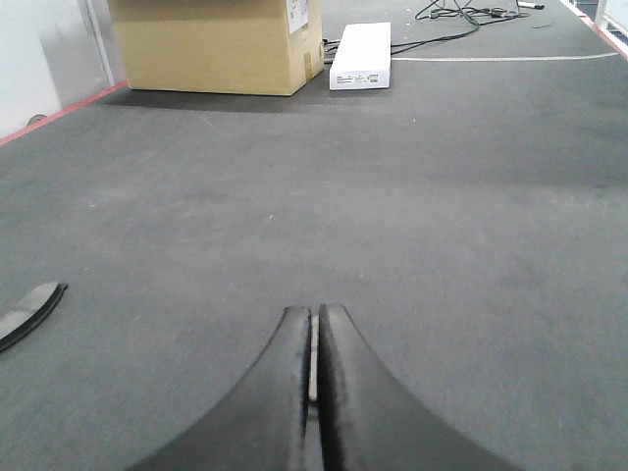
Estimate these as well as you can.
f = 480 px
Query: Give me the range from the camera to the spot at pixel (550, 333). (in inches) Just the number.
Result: 17.4
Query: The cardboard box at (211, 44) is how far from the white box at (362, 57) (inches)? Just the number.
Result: 14.5
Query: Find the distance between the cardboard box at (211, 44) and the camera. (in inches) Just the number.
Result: 44.6
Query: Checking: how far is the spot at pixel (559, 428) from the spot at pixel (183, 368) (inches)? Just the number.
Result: 12.3
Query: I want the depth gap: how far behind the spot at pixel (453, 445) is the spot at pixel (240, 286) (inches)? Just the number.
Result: 18.6
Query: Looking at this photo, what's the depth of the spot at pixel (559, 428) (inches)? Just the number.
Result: 14.3
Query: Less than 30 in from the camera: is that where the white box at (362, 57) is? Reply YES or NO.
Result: NO.
